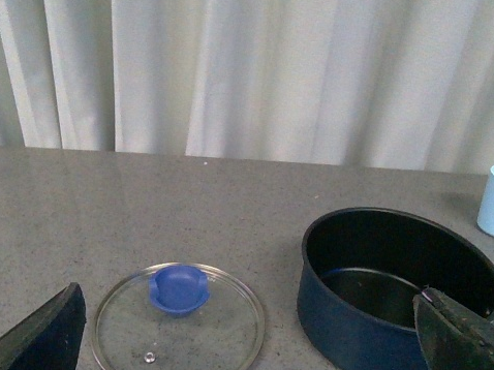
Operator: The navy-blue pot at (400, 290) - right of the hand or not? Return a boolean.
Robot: true
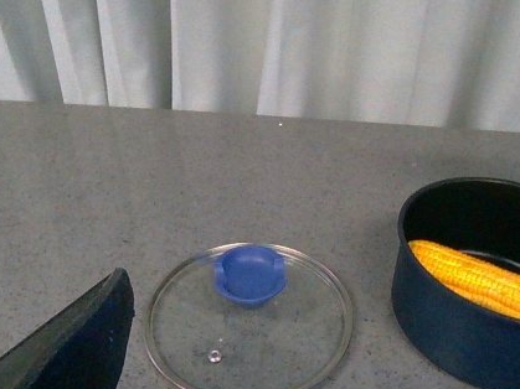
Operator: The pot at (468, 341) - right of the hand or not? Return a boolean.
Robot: true
